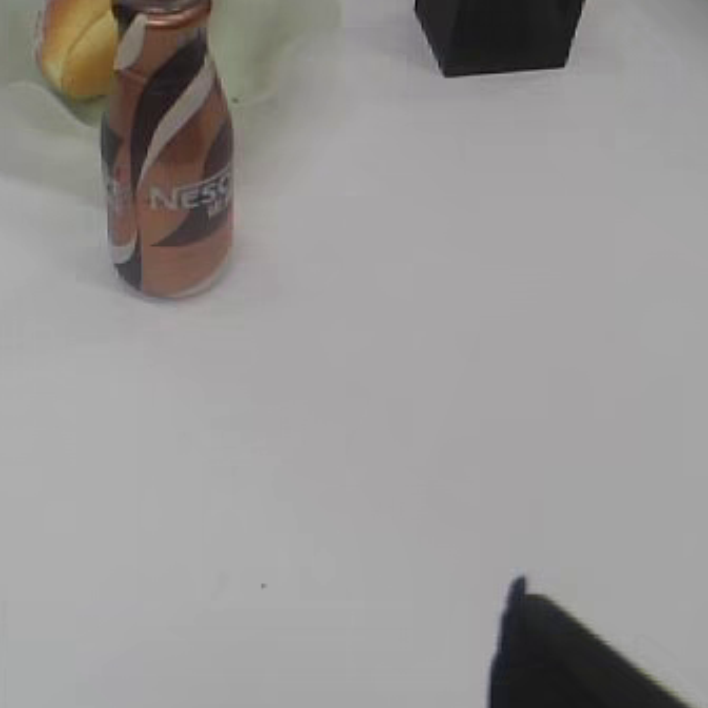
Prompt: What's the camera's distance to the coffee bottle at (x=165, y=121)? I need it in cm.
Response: 40.8 cm

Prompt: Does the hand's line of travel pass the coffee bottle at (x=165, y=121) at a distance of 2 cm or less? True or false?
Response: False

